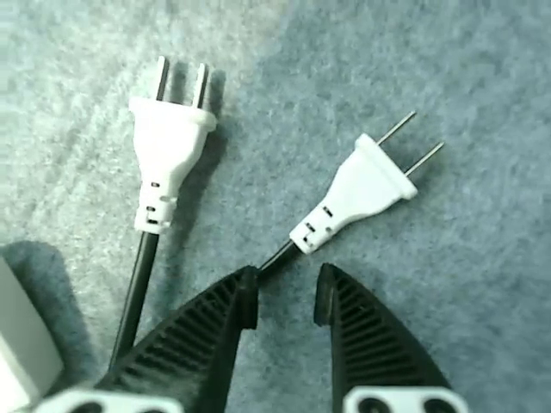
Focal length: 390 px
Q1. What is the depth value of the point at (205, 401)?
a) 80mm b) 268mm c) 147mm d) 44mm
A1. a

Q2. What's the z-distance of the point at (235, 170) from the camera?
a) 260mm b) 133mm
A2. b

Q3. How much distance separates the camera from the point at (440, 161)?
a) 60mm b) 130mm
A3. b

